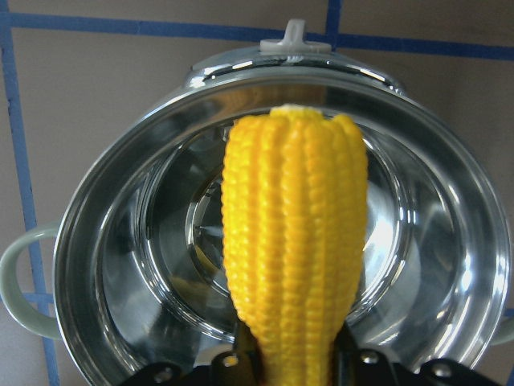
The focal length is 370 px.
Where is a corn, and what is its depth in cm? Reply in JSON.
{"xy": [295, 169], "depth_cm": 11.6}
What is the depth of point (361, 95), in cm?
16.6
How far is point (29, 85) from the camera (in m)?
0.284
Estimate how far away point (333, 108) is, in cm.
17.2
